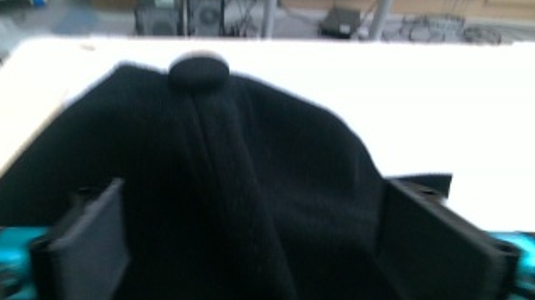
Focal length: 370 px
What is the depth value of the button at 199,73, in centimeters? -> 9.6
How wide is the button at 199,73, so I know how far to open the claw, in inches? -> 0.6
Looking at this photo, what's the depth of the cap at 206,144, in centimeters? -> 9.1
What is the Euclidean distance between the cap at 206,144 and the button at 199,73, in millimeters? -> 20
